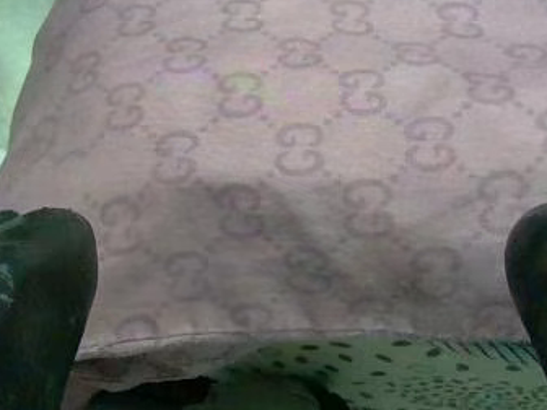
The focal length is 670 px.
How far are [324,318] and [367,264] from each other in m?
0.02

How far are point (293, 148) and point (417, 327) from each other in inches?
2.27

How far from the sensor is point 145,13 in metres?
0.20

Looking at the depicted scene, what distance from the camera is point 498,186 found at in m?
0.17

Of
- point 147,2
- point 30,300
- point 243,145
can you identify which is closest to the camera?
point 30,300

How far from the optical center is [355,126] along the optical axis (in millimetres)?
174

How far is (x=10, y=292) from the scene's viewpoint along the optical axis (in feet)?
0.23

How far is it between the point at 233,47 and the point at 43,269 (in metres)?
0.12

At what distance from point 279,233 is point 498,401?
179mm

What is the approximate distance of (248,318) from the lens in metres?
0.18

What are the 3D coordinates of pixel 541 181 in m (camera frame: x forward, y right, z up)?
(0.168, 0.067, 0.006)

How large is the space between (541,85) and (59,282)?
0.463ft

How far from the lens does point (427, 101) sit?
0.18 meters

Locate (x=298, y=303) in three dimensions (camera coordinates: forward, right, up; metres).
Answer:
(0.175, 0.006, -0.026)

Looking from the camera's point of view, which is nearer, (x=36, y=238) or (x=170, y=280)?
(x=36, y=238)

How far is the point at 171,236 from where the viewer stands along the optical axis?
0.17 meters

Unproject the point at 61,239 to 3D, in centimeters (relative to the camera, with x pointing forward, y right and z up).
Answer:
(8.9, -2.9, -0.5)

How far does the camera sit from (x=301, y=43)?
18.8 cm

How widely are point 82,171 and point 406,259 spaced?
0.09 m

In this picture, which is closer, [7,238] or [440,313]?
[7,238]

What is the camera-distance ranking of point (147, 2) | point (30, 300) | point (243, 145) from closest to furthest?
point (30, 300)
point (243, 145)
point (147, 2)

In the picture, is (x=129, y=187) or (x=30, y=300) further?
(x=129, y=187)

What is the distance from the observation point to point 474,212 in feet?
0.56
